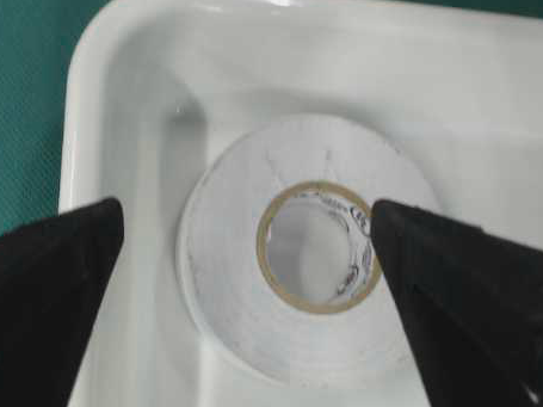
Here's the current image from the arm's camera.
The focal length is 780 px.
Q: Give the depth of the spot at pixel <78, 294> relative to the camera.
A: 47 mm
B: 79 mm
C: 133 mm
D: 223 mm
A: C
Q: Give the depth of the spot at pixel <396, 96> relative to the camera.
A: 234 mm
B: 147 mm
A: A
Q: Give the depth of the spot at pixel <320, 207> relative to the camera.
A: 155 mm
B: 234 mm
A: B
